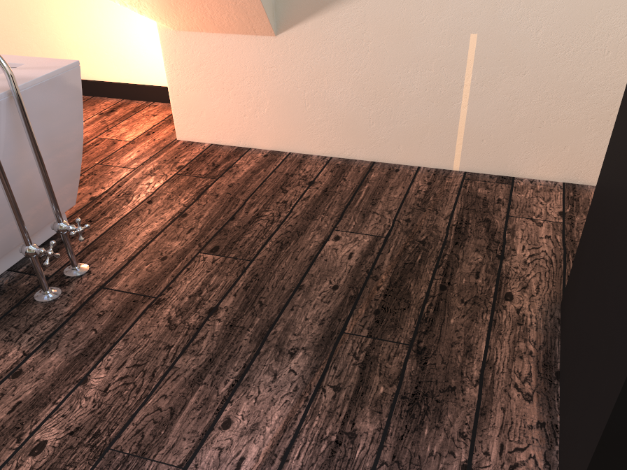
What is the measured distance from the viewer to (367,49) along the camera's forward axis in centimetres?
268

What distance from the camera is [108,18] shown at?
362 cm

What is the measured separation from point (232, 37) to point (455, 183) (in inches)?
47.3

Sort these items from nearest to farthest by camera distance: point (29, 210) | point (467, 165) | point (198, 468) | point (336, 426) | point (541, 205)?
point (198, 468)
point (336, 426)
point (29, 210)
point (541, 205)
point (467, 165)

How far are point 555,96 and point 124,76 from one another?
8.20 feet

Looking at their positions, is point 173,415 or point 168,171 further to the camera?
point 168,171

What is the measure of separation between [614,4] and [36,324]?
2.31 m

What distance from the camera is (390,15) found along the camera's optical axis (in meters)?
2.58

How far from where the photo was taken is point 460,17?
98.3 inches

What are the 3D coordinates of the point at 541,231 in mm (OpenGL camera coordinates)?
(871, 12, -2365)

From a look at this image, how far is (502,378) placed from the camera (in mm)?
1703

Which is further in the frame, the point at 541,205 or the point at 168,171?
the point at 168,171

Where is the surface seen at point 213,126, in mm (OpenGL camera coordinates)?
(-504, 546, -3140)

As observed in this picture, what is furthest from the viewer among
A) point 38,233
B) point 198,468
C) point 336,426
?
point 38,233

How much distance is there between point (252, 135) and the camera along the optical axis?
310cm

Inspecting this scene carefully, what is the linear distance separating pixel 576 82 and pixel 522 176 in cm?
46

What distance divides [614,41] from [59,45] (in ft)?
10.1

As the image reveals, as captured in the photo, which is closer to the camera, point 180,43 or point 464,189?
point 464,189

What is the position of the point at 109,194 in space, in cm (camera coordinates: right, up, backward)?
(-89, 17, -272)

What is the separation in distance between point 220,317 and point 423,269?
0.72 m

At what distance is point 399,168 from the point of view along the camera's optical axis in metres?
2.89

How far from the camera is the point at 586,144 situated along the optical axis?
2604mm

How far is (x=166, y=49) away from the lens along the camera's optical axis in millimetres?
2986
